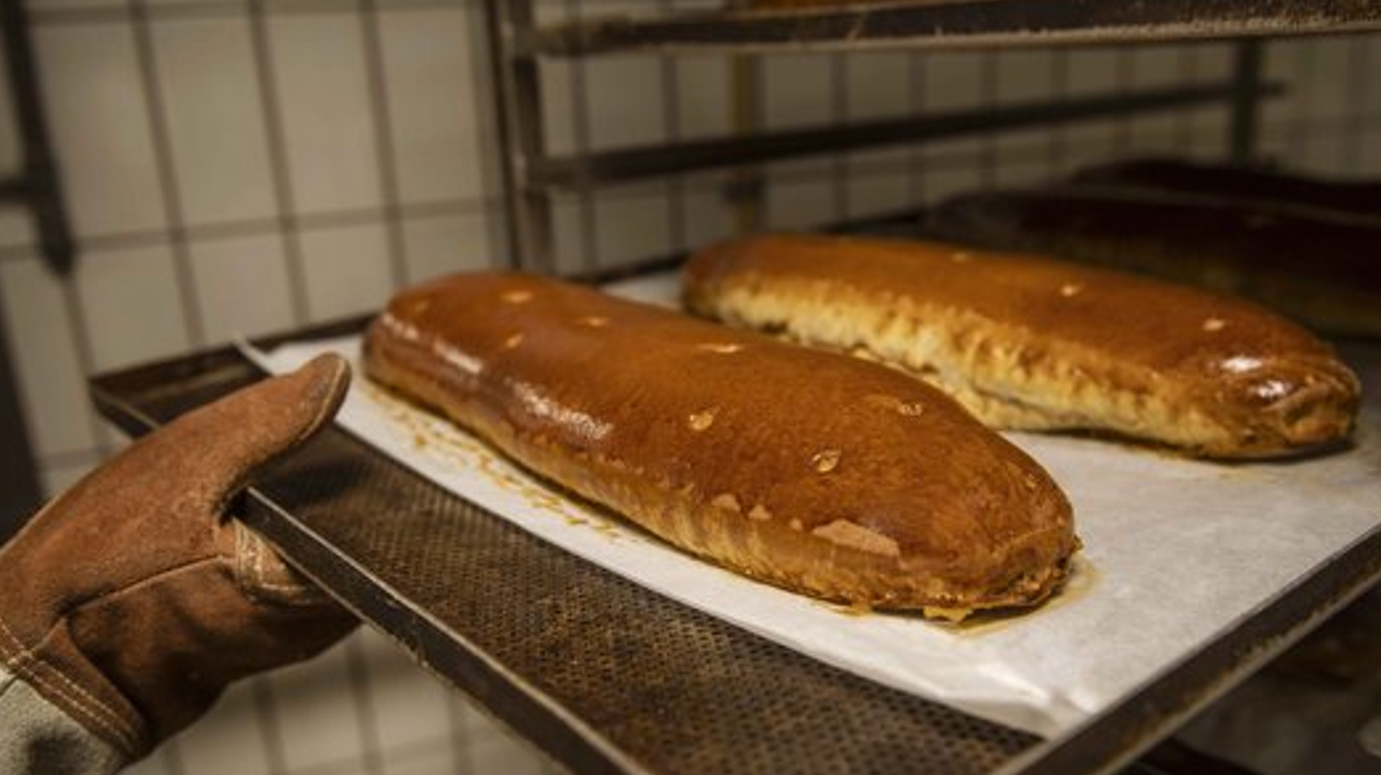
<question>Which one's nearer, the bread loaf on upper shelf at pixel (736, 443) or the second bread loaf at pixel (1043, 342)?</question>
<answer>The bread loaf on upper shelf</answer>
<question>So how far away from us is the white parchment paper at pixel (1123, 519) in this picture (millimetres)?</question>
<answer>755 mm</answer>
